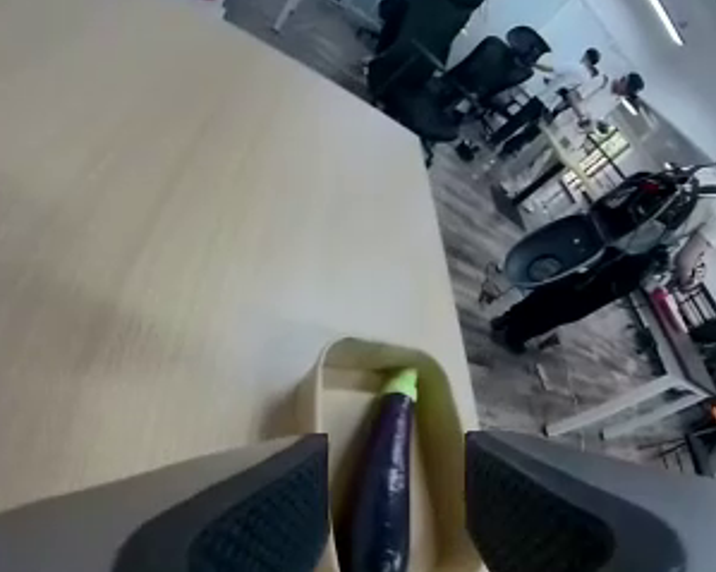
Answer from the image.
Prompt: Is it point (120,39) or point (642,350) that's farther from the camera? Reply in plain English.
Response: Point (642,350), I'd say.

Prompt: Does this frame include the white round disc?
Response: No

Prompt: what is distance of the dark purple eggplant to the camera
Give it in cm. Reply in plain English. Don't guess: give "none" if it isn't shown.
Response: Its depth is about 20.7cm.

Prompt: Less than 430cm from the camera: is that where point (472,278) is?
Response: Yes

